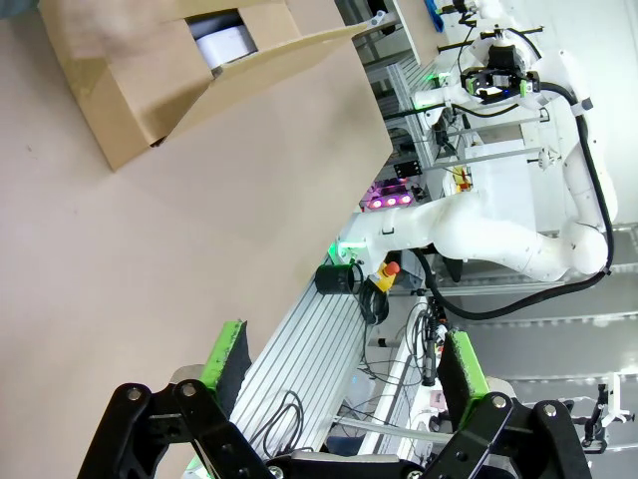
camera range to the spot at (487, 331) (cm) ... 286.4
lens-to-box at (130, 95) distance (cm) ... 29.1
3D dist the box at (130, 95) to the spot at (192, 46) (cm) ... 10.3
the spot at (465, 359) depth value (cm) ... 11.1
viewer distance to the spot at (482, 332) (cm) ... 287.7
